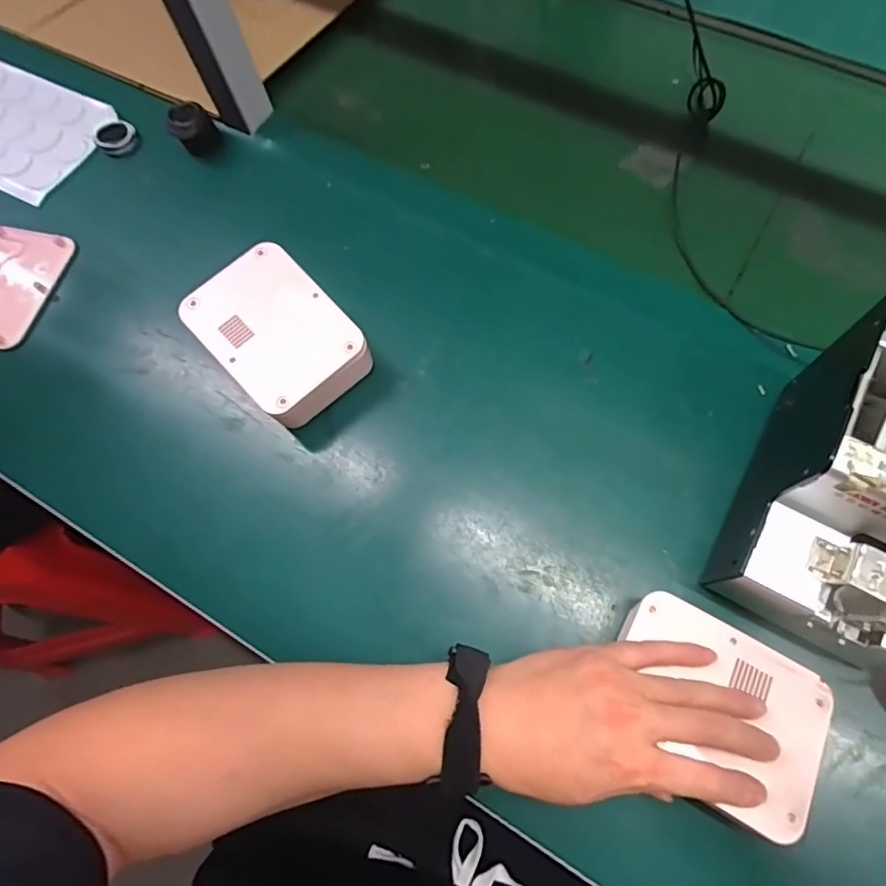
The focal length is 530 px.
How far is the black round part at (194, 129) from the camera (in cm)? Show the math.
Endpoints: (172, 105), (216, 152)
Actual size ≈ 6.6 cm
Size in the image = sqrt((216 - 172)^2 + (152 - 105)^2) = 64 px
Distance = focal length * actual size / size in the image = 530 * 6.6 / 64 = 54.7 cm
